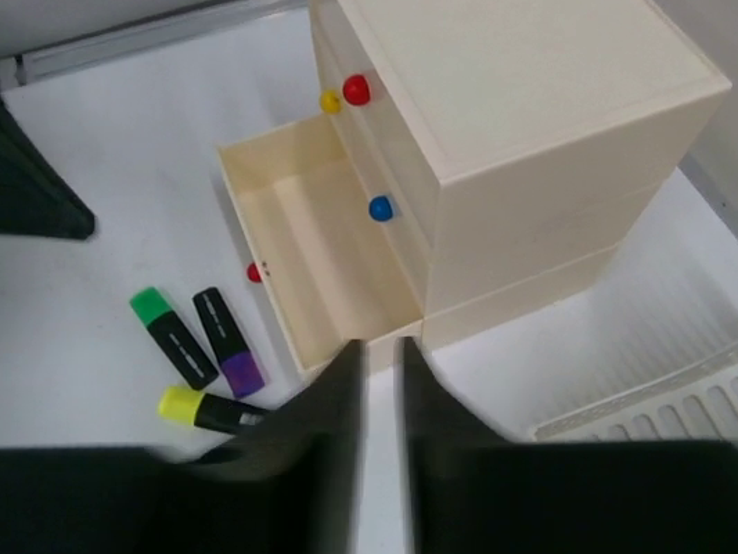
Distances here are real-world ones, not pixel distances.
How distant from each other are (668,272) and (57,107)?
0.656 metres

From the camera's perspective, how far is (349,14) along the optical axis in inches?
12.24

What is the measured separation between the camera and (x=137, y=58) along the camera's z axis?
646 mm

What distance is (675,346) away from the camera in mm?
455

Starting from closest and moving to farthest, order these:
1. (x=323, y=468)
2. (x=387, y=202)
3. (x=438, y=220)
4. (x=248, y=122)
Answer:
(x=323, y=468) → (x=438, y=220) → (x=387, y=202) → (x=248, y=122)

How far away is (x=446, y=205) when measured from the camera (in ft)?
0.881

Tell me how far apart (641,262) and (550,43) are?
0.278m

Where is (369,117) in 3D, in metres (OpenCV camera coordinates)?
(0.000, -0.101, 0.347)

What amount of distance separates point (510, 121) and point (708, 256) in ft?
1.118

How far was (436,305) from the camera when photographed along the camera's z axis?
0.376 m

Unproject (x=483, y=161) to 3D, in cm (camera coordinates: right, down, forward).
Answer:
(5.5, -5.5, 25.7)

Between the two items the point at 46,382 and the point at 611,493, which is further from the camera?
the point at 46,382

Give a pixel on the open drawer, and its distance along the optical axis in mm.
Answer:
(302, 248), 517 mm

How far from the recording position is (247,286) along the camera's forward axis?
502 millimetres

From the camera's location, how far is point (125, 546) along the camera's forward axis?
31 mm

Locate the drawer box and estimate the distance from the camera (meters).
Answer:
(508, 68), 0.286 meters

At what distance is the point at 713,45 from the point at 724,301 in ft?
0.788

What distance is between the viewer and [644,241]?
19.84 inches

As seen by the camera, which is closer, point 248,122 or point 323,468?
point 323,468
